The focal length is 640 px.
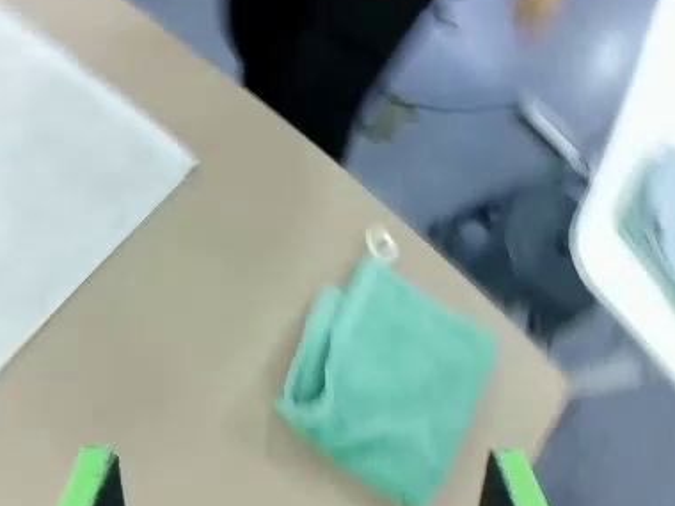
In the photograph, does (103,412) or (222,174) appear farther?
(222,174)

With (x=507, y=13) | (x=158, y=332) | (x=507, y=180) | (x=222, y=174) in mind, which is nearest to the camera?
(x=158, y=332)

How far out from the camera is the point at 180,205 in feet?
1.919

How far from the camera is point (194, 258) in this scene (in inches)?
22.57

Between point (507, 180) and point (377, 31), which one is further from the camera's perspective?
point (507, 180)

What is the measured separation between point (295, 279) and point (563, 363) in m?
1.384

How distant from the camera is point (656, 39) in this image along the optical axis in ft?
3.263

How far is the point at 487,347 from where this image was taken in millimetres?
630

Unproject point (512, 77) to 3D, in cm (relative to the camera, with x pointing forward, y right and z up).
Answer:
(208.7, 60.0, 60.2)

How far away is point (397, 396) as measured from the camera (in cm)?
57.9

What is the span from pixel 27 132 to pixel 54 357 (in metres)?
0.219

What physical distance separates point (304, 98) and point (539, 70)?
4.496ft

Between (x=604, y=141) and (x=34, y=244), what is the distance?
192.4cm

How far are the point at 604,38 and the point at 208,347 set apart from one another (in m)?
2.389

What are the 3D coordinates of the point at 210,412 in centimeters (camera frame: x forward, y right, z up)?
(53.4, -10.9, -13.7)

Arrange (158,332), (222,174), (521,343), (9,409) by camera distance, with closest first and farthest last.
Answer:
(9,409) < (158,332) < (222,174) < (521,343)

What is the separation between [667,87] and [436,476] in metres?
0.776

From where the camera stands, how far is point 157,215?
57.4 centimetres

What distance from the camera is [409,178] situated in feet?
5.906

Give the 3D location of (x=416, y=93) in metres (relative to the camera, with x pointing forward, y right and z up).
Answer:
(1.909, 0.244, 0.487)

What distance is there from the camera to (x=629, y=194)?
32.36 inches

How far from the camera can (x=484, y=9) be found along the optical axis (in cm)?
215.4
